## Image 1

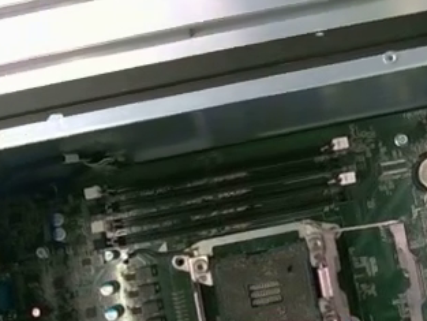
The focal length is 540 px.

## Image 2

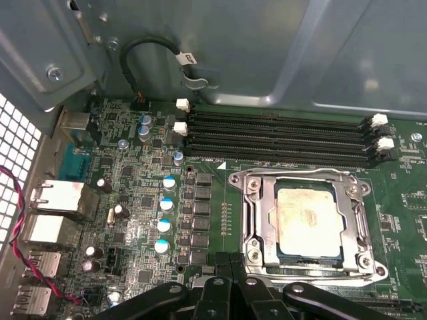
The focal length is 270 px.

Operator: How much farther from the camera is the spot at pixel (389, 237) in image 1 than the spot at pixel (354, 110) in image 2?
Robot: 0.109 metres
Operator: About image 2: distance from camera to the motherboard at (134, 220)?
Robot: 0.171 metres
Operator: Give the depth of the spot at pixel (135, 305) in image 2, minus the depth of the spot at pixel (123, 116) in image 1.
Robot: -0.098 metres
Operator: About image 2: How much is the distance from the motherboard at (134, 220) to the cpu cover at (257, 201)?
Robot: 0.081 metres
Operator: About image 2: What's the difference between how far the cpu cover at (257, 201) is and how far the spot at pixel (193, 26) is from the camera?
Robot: 0.023 metres
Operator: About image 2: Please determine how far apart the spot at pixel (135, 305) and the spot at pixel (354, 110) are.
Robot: 0.206 metres
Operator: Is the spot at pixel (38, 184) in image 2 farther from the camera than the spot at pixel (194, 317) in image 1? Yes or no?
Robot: no
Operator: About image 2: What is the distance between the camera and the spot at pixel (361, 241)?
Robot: 0.169 metres
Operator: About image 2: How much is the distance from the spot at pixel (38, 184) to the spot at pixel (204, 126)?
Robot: 0.112 metres
